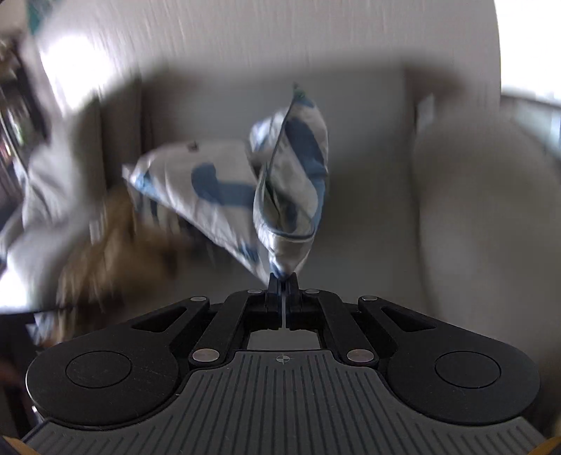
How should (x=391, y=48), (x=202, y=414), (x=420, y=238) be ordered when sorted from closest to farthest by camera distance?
1. (x=202, y=414)
2. (x=420, y=238)
3. (x=391, y=48)

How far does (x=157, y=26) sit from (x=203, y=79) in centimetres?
31.2

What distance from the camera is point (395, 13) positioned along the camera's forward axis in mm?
518

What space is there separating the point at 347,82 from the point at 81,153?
0.946m

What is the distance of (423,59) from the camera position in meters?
0.584

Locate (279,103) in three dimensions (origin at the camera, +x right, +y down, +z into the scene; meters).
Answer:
(-0.022, -0.342, 0.696)

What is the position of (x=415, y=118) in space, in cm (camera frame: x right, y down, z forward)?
(37.5, -30.3, 65.1)

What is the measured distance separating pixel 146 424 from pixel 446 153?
1.982 feet

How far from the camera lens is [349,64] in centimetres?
66.5

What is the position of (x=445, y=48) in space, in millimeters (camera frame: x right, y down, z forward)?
(469, -517, 536)

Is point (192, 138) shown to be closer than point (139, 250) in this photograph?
No

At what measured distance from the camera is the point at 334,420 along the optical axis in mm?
38

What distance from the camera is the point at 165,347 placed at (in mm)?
58

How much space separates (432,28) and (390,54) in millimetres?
170

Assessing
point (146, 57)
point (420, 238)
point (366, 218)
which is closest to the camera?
point (420, 238)

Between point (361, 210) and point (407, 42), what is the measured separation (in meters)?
0.547

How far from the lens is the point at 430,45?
0.549 m

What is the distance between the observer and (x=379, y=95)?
598 mm

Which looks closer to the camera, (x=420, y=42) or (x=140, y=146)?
(x=420, y=42)

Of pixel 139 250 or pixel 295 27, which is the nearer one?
pixel 139 250

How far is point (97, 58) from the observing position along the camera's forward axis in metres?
0.787

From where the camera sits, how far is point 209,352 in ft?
0.191

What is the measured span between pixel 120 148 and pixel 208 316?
99.4 cm
